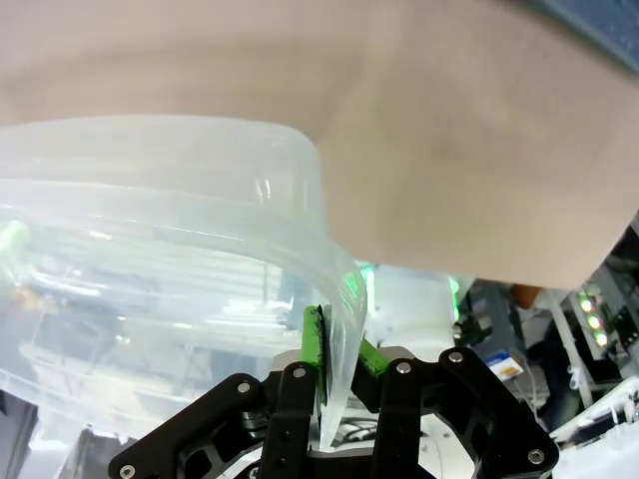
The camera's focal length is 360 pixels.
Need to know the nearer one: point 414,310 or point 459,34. point 459,34
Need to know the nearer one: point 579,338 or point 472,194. point 472,194
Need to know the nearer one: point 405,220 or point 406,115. point 406,115
